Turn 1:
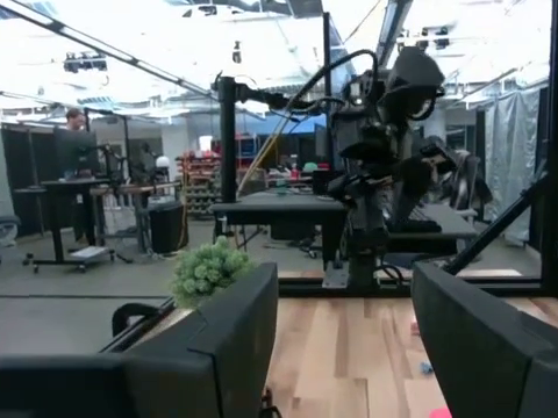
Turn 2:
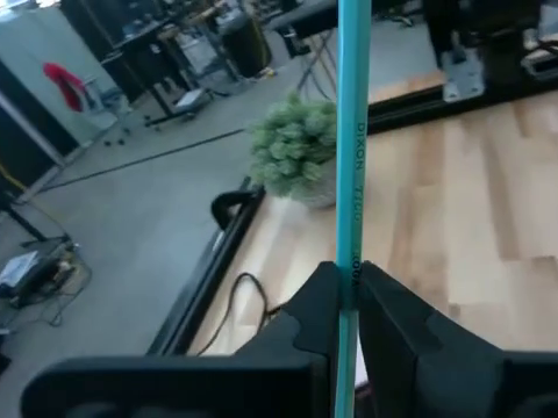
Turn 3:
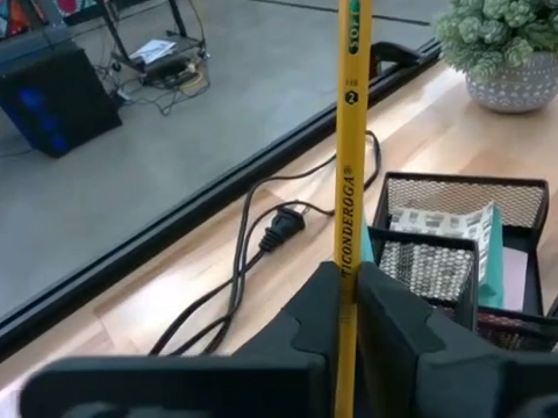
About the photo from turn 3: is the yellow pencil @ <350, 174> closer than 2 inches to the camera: No
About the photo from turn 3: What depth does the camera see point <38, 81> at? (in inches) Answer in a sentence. I'd say 82.2 inches.
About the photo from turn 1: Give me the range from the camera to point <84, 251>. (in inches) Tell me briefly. Maybe 156.4 inches.
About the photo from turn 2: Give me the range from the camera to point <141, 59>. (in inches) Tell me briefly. Estimated at 163.1 inches.
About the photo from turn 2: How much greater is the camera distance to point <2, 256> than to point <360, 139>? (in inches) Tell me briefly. About 123.0 inches further away.
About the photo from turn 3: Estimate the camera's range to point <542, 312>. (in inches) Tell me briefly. 8.3 inches.
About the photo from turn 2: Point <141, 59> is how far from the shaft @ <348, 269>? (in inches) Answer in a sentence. I get 180.9 inches.
